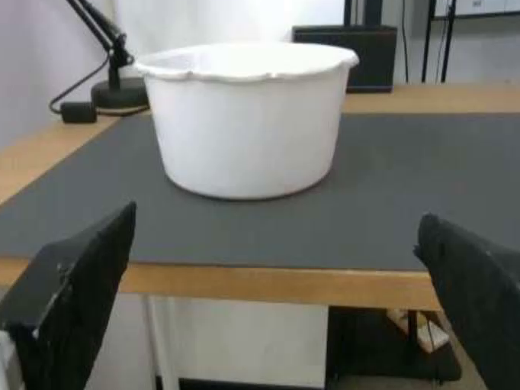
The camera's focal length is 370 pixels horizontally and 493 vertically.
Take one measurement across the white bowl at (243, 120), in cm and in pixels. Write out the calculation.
Actual size ≈ 18.6 cm
Opposite edges: (155, 120), (338, 120)
Apparent size = 338 − 155 = 183 px
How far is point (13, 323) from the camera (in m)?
0.079
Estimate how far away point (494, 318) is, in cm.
9.3
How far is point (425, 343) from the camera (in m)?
1.269
